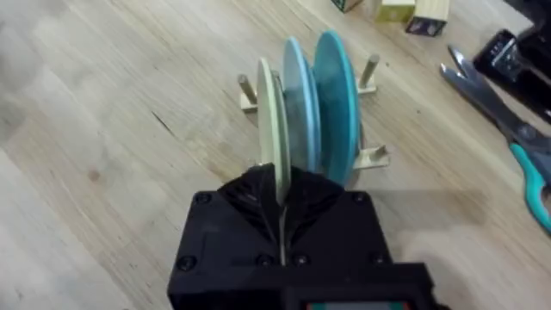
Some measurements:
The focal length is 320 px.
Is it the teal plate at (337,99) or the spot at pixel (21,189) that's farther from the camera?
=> The spot at pixel (21,189)
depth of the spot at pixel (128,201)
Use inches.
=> 12.0 inches
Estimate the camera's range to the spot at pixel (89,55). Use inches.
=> 13.0 inches
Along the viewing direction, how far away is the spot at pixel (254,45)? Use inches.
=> 12.5 inches
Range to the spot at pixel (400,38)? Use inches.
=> 12.1 inches
